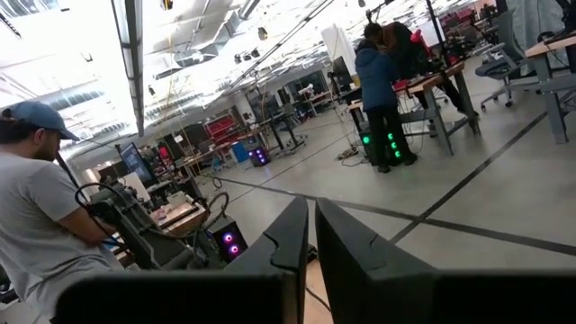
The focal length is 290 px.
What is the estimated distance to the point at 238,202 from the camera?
4.839 m

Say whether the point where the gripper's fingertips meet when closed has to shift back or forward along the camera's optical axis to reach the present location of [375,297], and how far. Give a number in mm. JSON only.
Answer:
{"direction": "back", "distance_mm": 54}

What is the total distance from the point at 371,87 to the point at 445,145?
1028mm

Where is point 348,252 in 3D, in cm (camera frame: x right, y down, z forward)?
(1.5, 2.2, 6.9)

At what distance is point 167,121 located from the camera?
516.5cm

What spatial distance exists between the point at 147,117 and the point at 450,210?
468.0 cm

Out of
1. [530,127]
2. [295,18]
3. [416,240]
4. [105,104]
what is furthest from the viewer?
[295,18]

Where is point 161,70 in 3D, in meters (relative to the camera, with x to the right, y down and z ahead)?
(-2.102, -1.494, 4.886)

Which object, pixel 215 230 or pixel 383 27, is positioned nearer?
pixel 215 230

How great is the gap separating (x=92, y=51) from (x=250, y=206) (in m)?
2.876

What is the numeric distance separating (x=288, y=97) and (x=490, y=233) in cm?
451.3

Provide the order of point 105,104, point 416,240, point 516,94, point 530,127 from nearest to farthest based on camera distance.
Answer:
point 416,240 < point 530,127 < point 516,94 < point 105,104

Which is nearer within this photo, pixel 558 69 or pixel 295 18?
pixel 558 69

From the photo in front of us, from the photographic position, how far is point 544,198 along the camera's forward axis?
1.930 m

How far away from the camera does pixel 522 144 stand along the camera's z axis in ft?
8.891

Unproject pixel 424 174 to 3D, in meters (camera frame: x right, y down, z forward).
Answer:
(1.419, 0.150, 2.998)

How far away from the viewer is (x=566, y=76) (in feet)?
7.759

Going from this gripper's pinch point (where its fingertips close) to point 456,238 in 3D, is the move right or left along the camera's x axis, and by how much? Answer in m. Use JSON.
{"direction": "right", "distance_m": 1.124}

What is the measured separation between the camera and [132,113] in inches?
186.22

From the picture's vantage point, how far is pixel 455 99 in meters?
3.452

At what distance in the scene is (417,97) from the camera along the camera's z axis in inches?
131.50

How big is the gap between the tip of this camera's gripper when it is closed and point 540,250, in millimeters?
2057

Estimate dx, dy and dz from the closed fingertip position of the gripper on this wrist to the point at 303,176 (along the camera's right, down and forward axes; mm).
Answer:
(262, 256, 4558)

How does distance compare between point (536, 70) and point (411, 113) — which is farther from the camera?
point (411, 113)

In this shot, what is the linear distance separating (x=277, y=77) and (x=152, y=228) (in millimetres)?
5434

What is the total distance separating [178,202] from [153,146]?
307.8 cm

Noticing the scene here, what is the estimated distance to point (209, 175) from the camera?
621.5 cm
